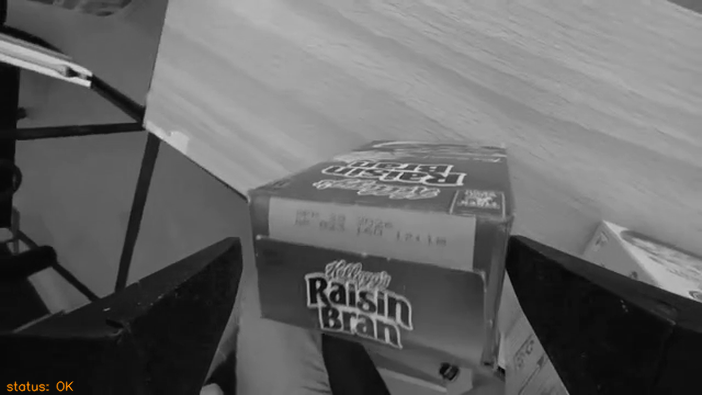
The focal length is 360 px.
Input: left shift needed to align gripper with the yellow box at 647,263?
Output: No
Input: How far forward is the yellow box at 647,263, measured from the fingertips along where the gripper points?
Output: 0.8 inches
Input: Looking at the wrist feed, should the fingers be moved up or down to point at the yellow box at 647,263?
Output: Down
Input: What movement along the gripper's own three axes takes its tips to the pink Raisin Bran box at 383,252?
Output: Left by 0.1 inches, up by 0.4 inches, back by 0.5 inches
